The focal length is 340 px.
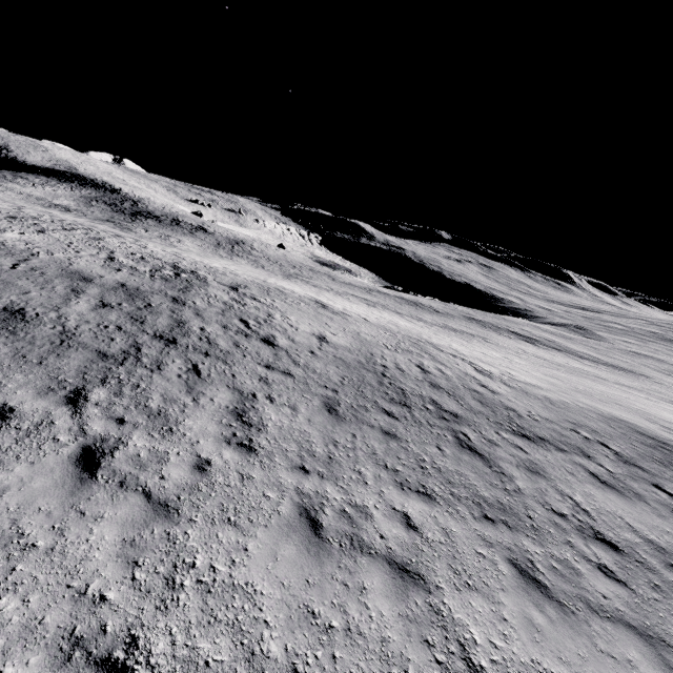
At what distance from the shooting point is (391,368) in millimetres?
14461

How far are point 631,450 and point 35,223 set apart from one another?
34.1 metres

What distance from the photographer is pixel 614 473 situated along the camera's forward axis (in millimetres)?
10492

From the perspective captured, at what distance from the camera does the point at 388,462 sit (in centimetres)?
826

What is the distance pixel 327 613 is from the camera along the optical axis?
4609mm

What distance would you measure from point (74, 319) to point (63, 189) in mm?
83666

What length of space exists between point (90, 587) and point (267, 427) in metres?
4.46

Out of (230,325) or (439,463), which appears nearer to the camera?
(439,463)

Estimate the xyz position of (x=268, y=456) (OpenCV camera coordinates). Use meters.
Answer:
(-1.49, 2.64, 7.39)

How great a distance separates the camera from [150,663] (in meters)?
3.67

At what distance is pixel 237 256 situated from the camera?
5666 centimetres

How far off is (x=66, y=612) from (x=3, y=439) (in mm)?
3818

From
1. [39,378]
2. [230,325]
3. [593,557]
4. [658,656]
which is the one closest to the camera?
[658,656]

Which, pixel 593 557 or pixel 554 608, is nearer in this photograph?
pixel 554 608

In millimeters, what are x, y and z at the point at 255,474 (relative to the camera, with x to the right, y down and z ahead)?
(-1640, 2783, 6773)

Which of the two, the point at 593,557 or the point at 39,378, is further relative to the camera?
the point at 39,378

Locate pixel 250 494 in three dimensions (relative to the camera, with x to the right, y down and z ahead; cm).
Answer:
(-159, 294, 626)

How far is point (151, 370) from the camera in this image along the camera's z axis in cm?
947

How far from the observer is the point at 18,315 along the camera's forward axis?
1045 centimetres

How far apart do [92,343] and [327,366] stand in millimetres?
7569

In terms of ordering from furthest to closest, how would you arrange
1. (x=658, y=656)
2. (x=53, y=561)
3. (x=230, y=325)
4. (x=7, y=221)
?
(x=7, y=221)
(x=230, y=325)
(x=658, y=656)
(x=53, y=561)

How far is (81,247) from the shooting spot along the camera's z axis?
19703 mm

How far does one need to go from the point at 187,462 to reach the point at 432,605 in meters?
4.92
